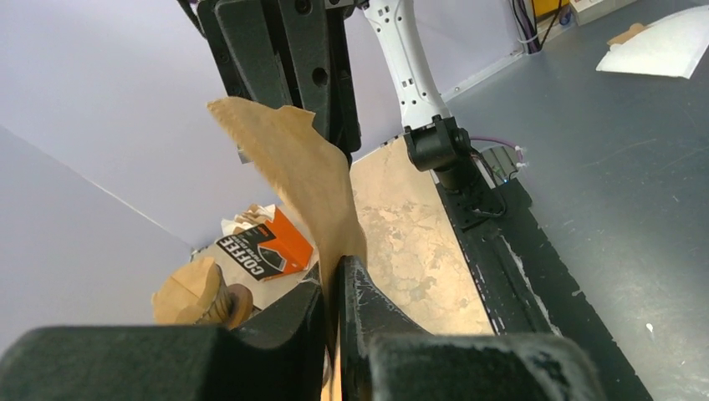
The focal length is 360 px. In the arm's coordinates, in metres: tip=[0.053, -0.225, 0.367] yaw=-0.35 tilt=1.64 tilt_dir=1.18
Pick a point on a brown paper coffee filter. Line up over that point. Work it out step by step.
Brown paper coffee filter: pixel (301, 163)
Spot straight below the gripper: below the picture
Error right in the picture ≈ 0.014 m
Error up in the picture ≈ 0.008 m
Picture right, in the arm's axes = (cos(yaw), sin(yaw)) = (cos(-0.35), sin(-0.35)) = (0.939, -0.343)
Picture up, in the arm's axes = (-sin(yaw), cos(yaw)) = (0.343, 0.939)
Move = error right · picture right + error up · picture up = 0.014 · (0.939, -0.343) + 0.008 · (0.343, 0.939) = (0.016, 0.003) m
Goal = tip + move = (0.053, -0.225) + (0.016, 0.003) = (0.069, -0.222) m
Length of the move = √(0.016² + 0.003²) = 0.016 m
Already lined up (within 0.02 m)? 0.016 < 0.02, so yes
